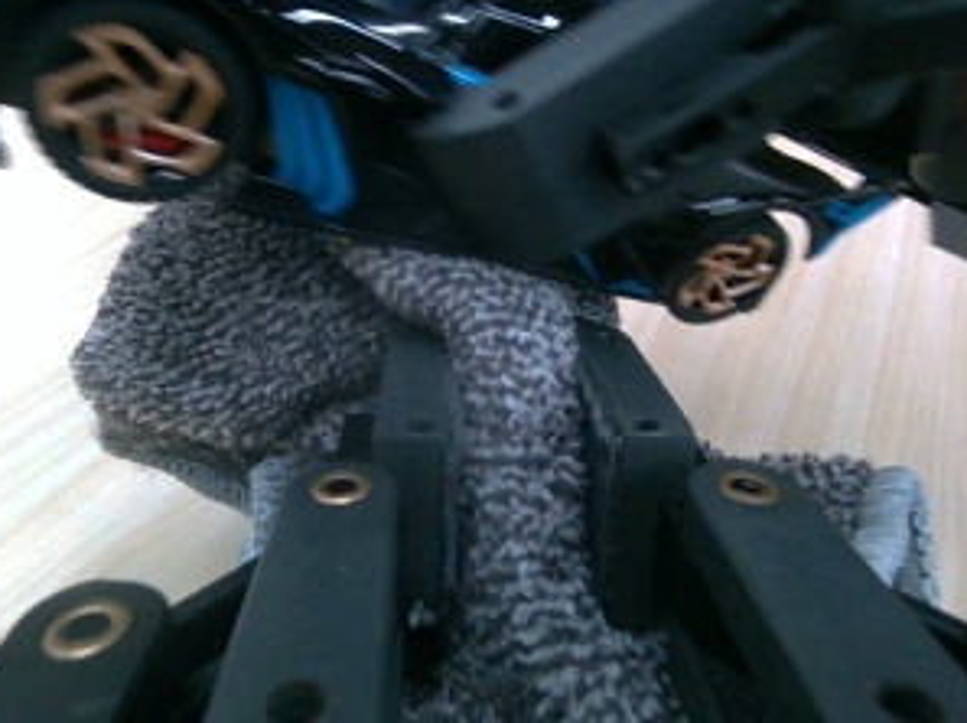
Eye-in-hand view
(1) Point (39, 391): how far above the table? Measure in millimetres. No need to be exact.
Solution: 0 mm
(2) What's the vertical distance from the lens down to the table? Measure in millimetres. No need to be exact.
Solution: 172 mm
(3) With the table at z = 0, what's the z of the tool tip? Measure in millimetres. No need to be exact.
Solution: 87 mm
